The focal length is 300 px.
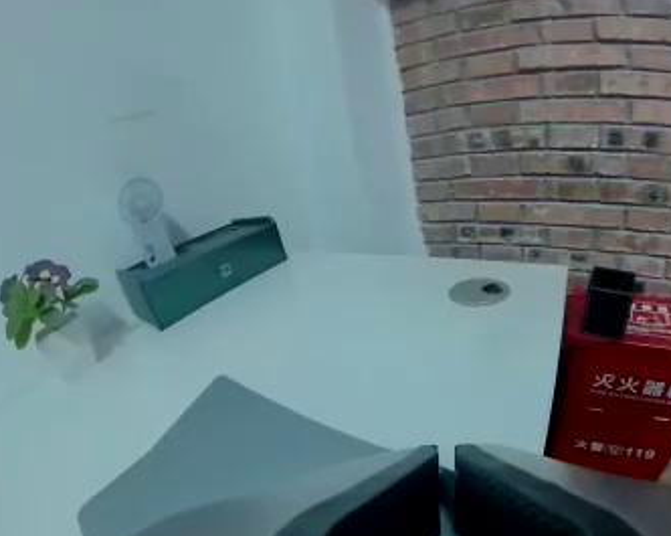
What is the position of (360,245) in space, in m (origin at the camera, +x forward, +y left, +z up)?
(0.733, -0.058, 0.053)

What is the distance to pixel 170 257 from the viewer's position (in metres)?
0.480

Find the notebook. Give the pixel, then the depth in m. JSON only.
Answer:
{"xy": [207, 450], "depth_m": 0.185}

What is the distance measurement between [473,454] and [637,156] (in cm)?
71.3

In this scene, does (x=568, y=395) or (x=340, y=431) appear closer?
(x=340, y=431)

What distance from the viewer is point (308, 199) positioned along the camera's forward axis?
743 mm

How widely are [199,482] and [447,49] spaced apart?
0.842m

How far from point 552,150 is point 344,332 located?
1.985 feet

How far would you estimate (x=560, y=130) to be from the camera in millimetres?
504

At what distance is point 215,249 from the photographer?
0.464 m

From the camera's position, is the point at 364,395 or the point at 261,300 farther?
the point at 261,300

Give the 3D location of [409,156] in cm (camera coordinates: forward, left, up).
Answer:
(77.7, -18.2, 29.9)

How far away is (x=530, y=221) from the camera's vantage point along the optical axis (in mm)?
618

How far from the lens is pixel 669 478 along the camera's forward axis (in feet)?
1.277

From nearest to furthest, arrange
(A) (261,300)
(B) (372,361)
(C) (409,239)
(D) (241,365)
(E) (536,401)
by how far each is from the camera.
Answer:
(E) (536,401)
(B) (372,361)
(D) (241,365)
(A) (261,300)
(C) (409,239)

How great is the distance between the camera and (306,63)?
2.075 feet

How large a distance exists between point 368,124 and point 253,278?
423mm

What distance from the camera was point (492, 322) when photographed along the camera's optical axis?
0.238 meters
